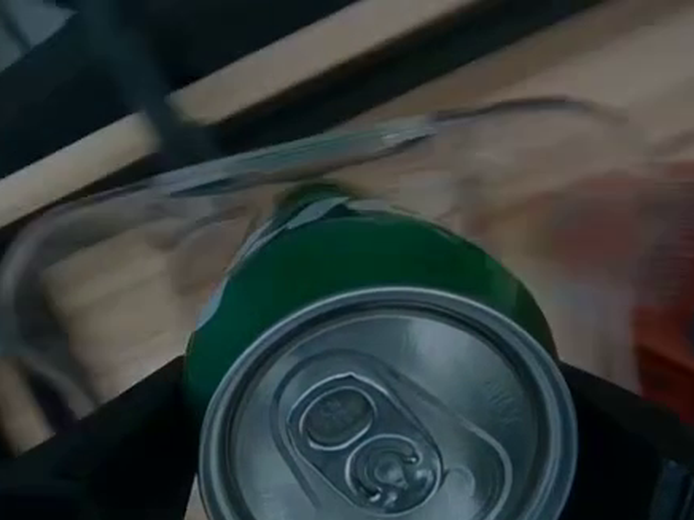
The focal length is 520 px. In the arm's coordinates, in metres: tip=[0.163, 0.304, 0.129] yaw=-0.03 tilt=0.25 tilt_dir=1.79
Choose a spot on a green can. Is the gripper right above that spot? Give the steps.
Green can: pixel (378, 390)
Where the gripper would land: (349, 380)
Error right in the image ≈ 0.004 m
Error up in the image ≈ 0.009 m
Image right, in the arm's axes = (cos(yaw), sin(yaw)) = (cos(-0.03), sin(-0.03)) = (1.000, -0.030)
Image up, in the arm's axes = (-sin(yaw), cos(yaw)) = (0.030, 1.000)
Move = error right × image right + error up × image up = 0.004 × (1.000, -0.030) + 0.009 × (0.030, 1.000) = (0.004, 0.009) m
New position = tip + move = (0.163, 0.304) + (0.004, 0.009) = (0.167, 0.313) m
Distance to move = √(0.004² + 0.009²) = 0.010 m
Lined up (within 0.02 m)? 0.010 < 0.02, so yes
